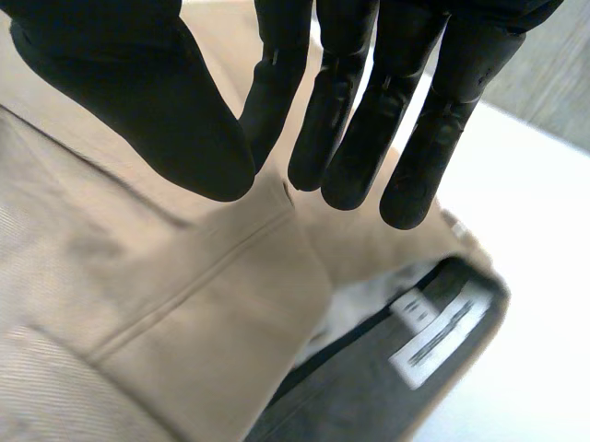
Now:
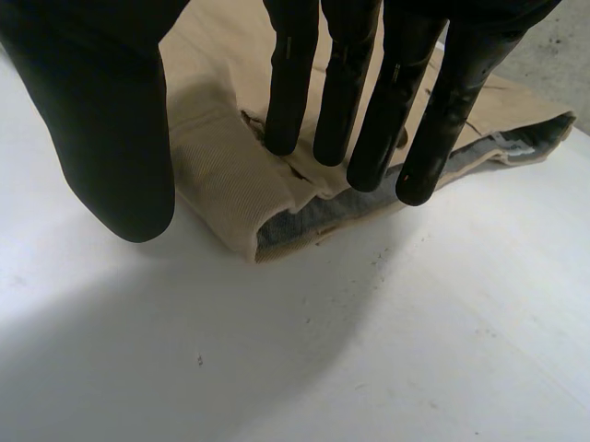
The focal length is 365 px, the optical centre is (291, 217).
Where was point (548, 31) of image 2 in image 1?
out of view
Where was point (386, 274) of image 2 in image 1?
out of view
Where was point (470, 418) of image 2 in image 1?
out of view
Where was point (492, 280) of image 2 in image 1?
out of view
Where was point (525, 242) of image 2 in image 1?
out of view
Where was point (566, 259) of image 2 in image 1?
out of view
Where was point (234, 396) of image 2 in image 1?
out of view
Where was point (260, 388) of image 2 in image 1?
out of view
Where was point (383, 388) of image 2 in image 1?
out of view
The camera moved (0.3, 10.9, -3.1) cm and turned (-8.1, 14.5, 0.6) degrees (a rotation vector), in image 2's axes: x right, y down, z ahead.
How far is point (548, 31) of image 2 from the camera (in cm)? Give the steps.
In image 1: out of view, so can't triangulate
Depth by eye ≈ 51.5 cm
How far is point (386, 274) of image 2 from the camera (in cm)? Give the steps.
In image 1: out of view, so can't triangulate
Depth by eye ≈ 14.6 cm
